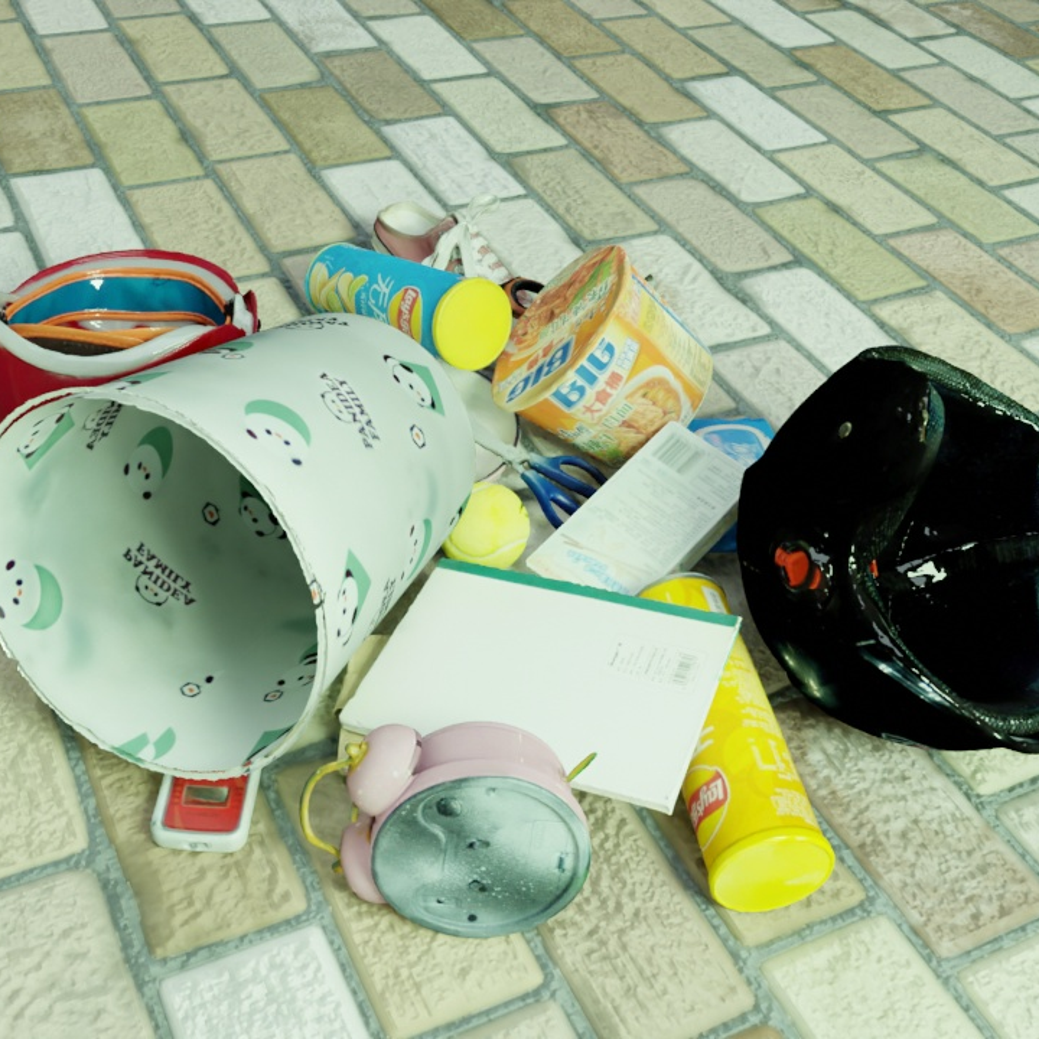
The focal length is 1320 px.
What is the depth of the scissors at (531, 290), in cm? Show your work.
Edges: (512, 310), (653, 275)
True span parallel to the image plane ≈ 12.4 cm
Span in pixels = √((653 - 512)² + (310 - 275)²) = 145 px
Distance = focal length · true span / span in pixels = 1320 · 12.4 / 145 = 112.9 cm
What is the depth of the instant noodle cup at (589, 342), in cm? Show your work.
Edges: (565, 267), (691, 419)
True span parallel to the image plane ≈ 15.1 cm
Span in pixels = √((691 - 565)² + (419 - 267)²) = 197 px
Distance = focal length · true span / span in pixels = 1320 · 15.1 / 197 = 101.2 cm
